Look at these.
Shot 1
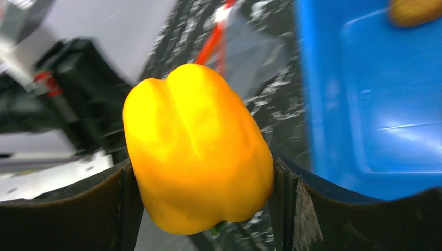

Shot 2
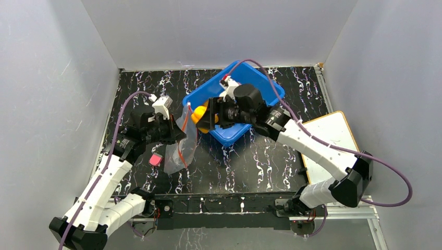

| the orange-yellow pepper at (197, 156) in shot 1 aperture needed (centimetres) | 6.2 |
